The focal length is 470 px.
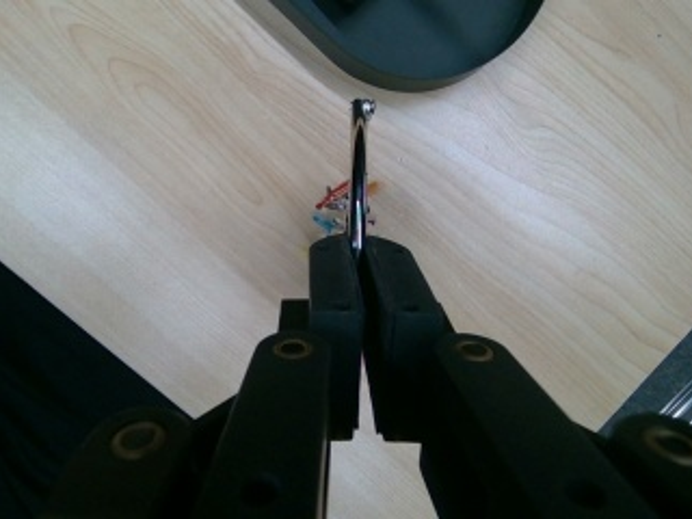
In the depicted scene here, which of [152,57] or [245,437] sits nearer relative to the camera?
[245,437]

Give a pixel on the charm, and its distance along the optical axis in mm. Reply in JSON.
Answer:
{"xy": [336, 204], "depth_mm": 297}

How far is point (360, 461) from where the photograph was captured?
0.318 meters

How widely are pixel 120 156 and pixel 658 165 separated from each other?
1.144 feet

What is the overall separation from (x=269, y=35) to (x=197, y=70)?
0.159 ft

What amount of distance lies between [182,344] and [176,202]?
9.2 centimetres

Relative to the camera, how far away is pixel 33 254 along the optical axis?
0.280 metres

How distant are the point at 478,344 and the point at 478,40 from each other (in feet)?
0.889

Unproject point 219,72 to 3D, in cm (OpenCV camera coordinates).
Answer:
(-7.8, -11.5, 28.2)

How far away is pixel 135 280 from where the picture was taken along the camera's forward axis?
0.289 metres

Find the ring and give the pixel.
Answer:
(357, 171)

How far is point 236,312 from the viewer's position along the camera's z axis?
0.979 feet

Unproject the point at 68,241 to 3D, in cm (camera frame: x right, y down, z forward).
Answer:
(-17.4, -1.2, 28.2)

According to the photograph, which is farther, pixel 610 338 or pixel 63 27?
pixel 610 338

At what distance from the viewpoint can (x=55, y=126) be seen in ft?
0.901

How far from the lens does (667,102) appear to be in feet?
1.049

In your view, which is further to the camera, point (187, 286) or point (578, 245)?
point (578, 245)

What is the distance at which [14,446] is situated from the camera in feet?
0.951

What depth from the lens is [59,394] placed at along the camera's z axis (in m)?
0.290
